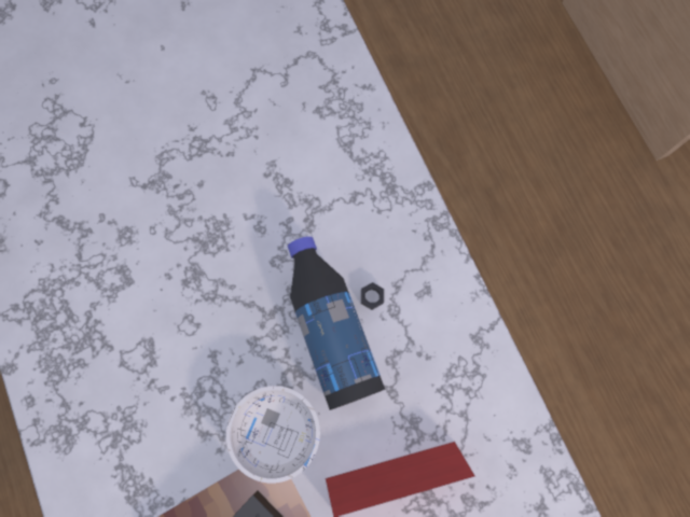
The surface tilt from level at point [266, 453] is 0 degrees.
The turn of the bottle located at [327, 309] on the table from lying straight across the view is 70 degrees.
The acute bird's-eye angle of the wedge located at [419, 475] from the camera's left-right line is 15 degrees.
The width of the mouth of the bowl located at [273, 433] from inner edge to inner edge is 8.5 cm.
